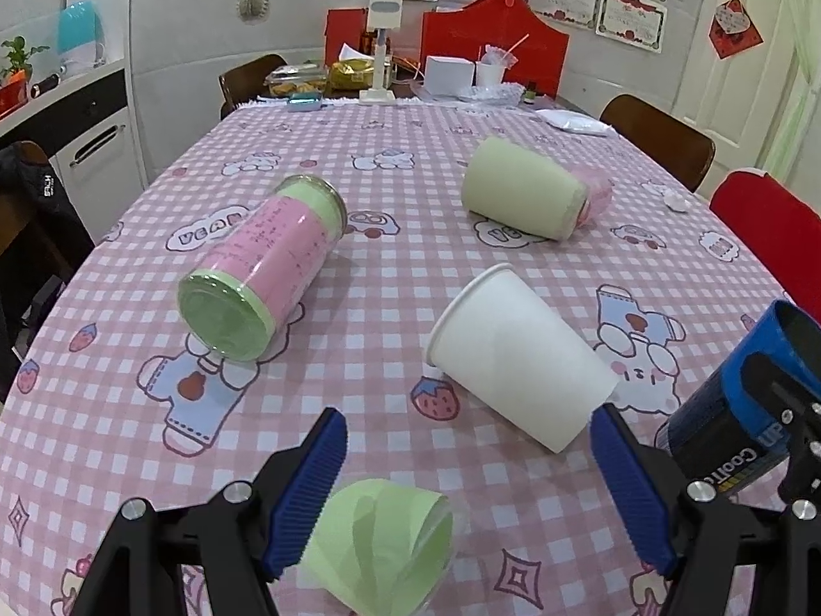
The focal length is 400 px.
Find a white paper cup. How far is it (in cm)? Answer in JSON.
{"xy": [496, 338], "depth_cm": 18.8}
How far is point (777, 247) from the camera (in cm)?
56.0
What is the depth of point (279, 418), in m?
0.20
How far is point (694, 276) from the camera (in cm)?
37.7
